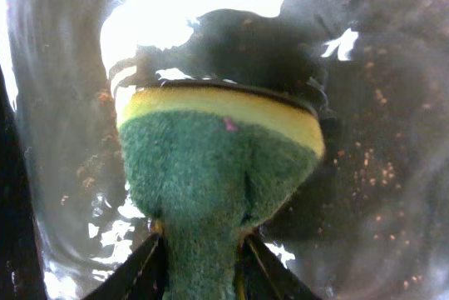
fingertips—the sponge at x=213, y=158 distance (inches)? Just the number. 1.3
